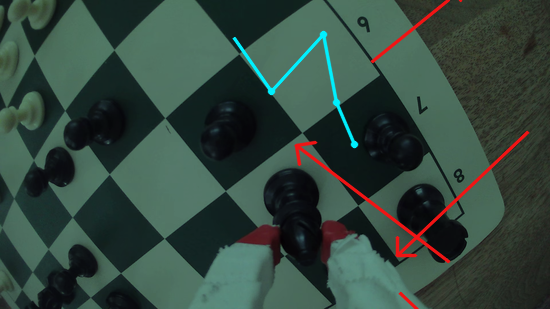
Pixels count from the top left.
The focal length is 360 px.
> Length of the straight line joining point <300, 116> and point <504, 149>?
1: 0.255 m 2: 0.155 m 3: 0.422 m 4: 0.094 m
4
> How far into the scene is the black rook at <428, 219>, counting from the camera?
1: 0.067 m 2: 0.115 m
2
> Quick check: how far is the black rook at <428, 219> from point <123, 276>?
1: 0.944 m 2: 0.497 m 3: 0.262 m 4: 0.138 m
4
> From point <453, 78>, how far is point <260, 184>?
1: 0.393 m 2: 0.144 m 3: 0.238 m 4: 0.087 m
4
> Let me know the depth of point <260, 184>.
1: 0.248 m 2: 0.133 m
2
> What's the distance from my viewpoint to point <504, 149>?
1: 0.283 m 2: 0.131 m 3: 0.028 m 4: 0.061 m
2
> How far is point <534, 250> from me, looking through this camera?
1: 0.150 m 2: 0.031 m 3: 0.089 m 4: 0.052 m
1
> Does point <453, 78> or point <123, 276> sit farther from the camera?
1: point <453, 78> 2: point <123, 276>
2
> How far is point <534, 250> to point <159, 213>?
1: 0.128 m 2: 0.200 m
2
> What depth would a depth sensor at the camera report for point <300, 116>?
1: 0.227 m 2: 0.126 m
2
